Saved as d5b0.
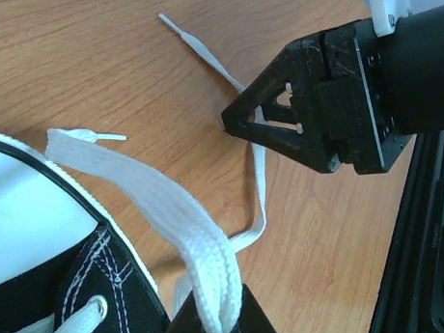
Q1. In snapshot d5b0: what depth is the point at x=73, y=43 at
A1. 19.8 cm

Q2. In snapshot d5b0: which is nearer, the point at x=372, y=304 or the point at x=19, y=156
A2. the point at x=19, y=156

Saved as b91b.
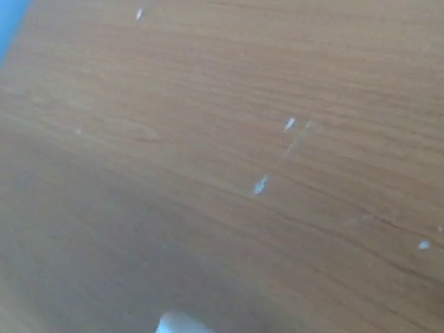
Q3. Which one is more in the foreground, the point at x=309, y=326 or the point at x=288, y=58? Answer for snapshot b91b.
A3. the point at x=309, y=326

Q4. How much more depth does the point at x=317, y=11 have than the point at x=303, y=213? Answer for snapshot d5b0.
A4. 13.4 cm

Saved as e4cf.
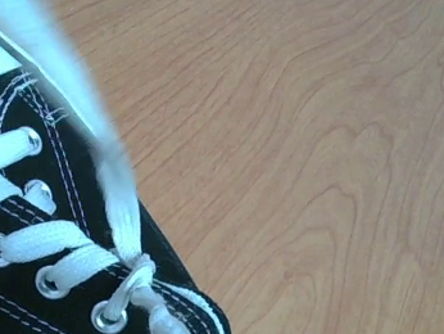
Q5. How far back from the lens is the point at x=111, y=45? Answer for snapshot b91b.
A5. 47.0 cm

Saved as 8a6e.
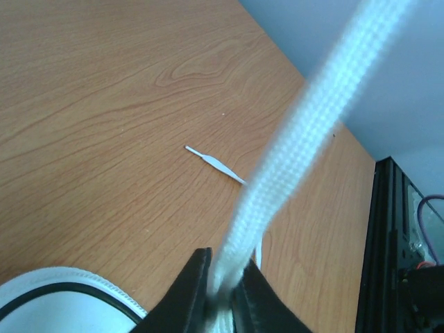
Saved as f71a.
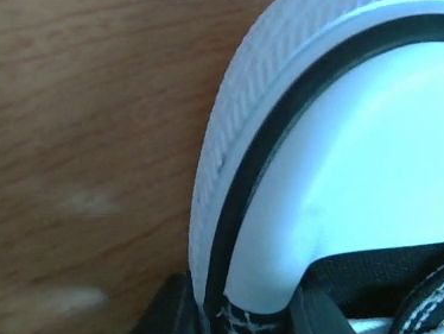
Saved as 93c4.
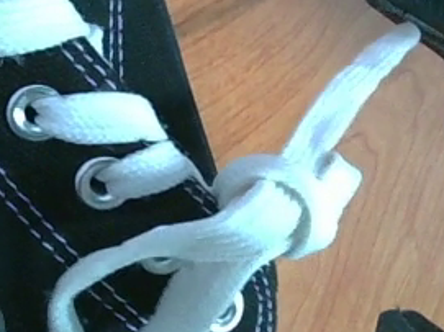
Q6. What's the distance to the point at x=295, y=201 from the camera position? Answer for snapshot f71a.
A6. 7.6 cm

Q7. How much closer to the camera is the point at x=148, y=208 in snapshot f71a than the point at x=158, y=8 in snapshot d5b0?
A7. 15.5 cm

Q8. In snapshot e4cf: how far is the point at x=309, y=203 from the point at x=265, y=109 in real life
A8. 5.3 cm

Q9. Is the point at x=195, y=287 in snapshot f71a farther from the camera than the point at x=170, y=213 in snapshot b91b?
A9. no

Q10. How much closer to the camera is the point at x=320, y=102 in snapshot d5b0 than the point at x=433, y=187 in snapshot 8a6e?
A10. 38.0 cm

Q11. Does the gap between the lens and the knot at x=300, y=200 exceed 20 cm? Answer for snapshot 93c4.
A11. no

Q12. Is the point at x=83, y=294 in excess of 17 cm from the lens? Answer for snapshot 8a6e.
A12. no

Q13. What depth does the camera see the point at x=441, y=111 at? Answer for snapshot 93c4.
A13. 32.4 cm

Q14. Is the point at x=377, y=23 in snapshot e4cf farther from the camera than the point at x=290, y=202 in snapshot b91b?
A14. yes

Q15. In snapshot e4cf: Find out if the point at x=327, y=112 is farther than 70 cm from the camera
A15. no

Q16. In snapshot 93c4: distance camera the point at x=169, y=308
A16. 11.3 cm

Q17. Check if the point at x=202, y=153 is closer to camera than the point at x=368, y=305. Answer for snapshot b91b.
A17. no

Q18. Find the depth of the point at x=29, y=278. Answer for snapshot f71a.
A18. 8.3 cm

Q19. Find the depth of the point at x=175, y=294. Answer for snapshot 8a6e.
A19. 6.4 cm

